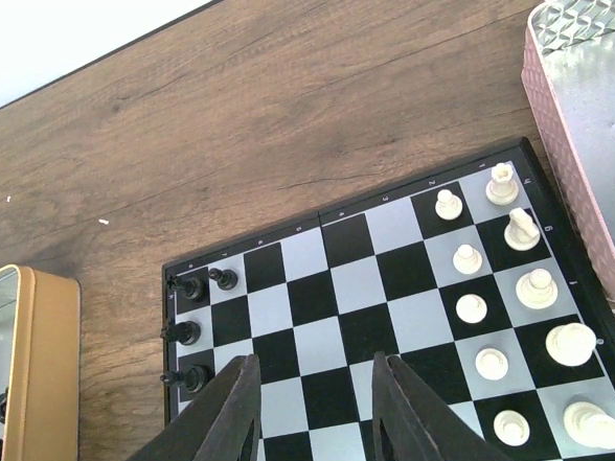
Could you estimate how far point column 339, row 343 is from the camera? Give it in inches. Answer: 9.9
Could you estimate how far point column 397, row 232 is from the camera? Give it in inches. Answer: 10.3
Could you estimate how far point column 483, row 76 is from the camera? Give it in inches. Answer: 11.5
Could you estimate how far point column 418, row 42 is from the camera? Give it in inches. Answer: 12.9
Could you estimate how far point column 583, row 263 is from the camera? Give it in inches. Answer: 8.5
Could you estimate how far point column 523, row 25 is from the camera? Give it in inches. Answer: 11.6
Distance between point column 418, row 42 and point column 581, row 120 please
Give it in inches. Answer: 5.4
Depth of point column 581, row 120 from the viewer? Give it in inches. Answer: 9.9
